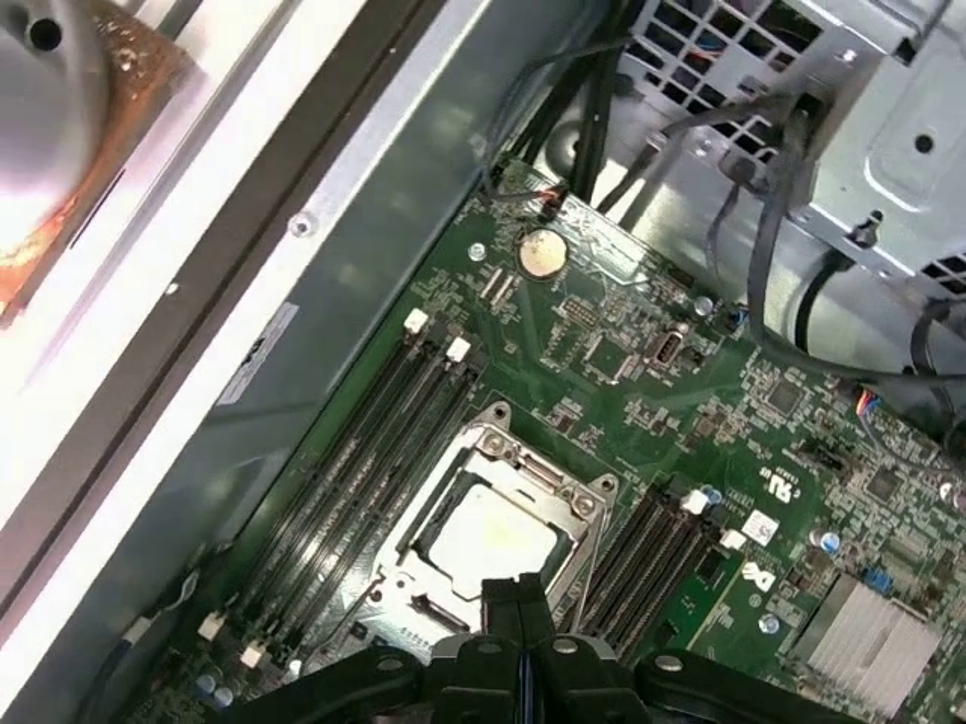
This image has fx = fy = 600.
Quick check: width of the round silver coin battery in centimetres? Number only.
2.2
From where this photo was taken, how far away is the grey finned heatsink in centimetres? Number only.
24.8
